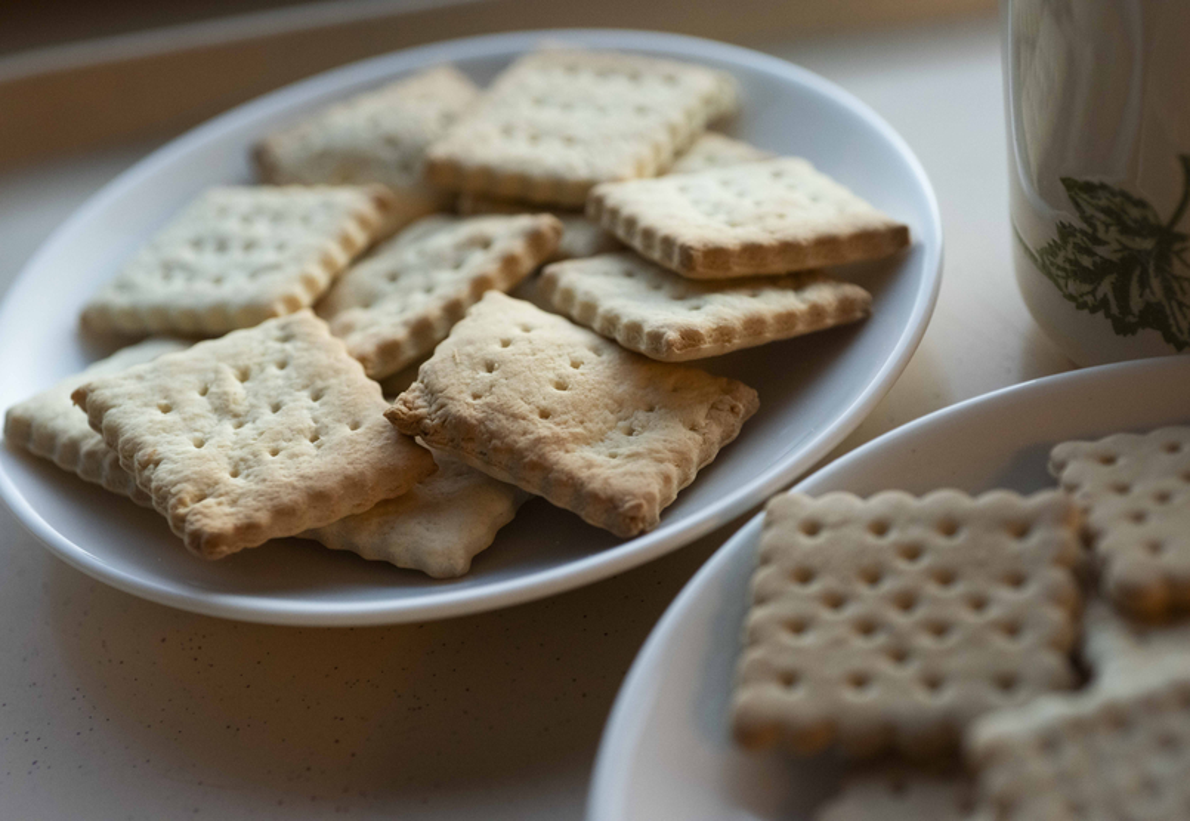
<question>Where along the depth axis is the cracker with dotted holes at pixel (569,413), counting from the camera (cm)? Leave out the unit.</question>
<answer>26.1</answer>
